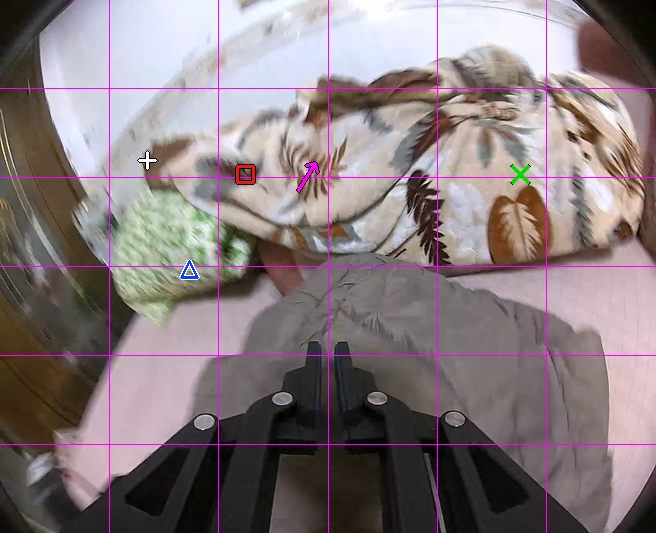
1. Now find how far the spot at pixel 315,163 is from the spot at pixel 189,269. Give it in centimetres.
27.9 centimetres.
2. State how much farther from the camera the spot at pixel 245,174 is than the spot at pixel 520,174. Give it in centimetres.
12.4 centimetres.
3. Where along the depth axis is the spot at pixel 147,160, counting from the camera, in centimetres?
49.0 centimetres.
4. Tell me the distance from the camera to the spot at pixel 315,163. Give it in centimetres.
37.3 centimetres.
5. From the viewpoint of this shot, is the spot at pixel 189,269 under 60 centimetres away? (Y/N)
Y.
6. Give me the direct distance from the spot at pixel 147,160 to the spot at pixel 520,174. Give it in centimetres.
80.5 centimetres.
